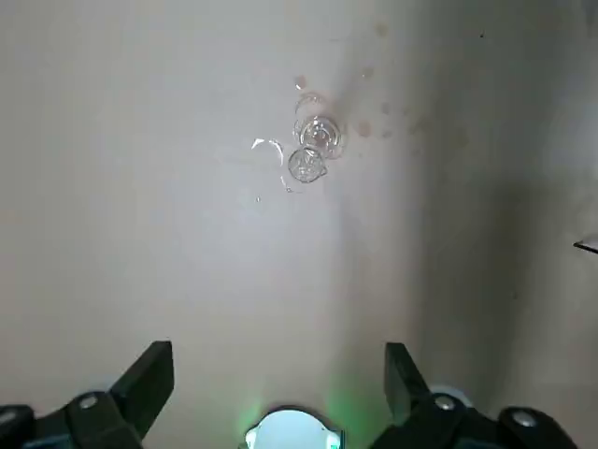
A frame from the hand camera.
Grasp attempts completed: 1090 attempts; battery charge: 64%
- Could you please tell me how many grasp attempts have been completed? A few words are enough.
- 1090 attempts
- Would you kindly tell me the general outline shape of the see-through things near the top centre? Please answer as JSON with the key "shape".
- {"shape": "round"}
- Which is the more distant of the surface at (439,180) and the surface at (121,435)? Use a full sentence.
- Between the surface at (439,180) and the surface at (121,435), the greater distance from the camera belongs to the surface at (439,180).
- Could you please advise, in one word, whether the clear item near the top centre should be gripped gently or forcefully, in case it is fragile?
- Gently
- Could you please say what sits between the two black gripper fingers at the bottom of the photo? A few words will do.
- A white part with green light
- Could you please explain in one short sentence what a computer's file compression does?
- It encodes data so that files usually take up less storage space.
